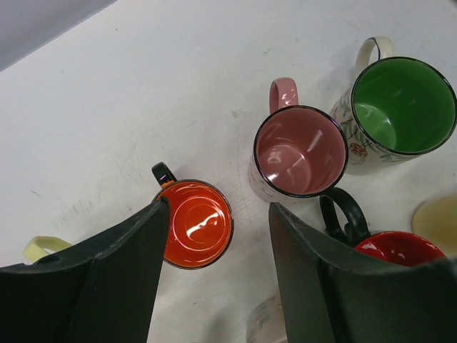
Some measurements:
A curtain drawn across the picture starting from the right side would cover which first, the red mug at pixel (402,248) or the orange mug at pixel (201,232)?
The red mug
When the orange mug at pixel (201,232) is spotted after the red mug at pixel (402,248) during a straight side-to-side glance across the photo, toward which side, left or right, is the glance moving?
Left
